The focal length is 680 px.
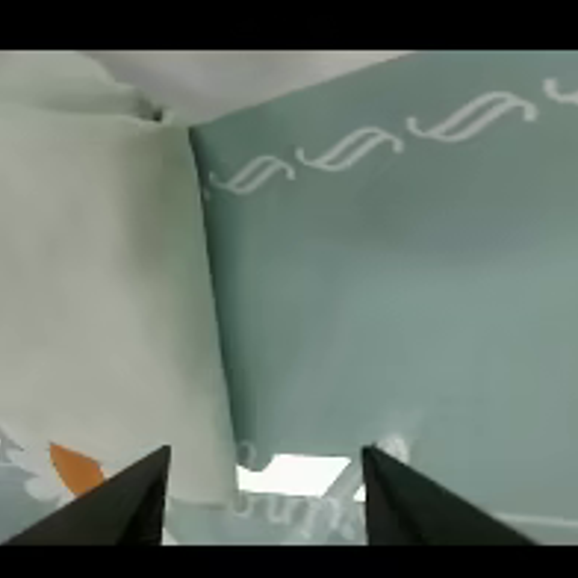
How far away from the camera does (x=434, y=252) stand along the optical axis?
0.186 metres

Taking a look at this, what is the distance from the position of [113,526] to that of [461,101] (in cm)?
12.9

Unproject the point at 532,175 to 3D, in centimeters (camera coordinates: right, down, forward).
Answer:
(5.8, -2.7, 16.8)

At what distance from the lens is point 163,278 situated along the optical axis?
238mm

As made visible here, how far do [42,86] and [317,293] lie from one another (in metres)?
0.123

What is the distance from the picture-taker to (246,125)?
0.205 meters

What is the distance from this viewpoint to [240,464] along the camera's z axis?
25.6cm

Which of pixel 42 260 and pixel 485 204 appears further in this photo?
pixel 42 260

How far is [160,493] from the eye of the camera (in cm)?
17.8

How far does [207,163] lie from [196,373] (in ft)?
0.256

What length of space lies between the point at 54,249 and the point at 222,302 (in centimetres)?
7.7

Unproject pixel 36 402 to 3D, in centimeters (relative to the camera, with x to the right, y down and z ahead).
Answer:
(-11.9, 5.4, 31.3)

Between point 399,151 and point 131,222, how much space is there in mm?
100

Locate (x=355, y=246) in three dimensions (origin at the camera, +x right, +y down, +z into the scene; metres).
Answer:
(0.019, -0.012, 0.198)

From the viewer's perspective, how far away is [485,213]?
0.579ft

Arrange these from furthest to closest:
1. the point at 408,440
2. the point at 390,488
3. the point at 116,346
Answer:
the point at 116,346 → the point at 408,440 → the point at 390,488

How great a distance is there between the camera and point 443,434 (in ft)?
0.661

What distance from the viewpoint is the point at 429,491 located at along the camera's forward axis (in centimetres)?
15.9

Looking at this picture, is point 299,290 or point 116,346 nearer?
point 299,290

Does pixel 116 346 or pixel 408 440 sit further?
pixel 116 346

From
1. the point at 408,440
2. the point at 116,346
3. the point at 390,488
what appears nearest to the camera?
the point at 390,488

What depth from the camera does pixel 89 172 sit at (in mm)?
237

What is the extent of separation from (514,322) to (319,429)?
0.256 feet
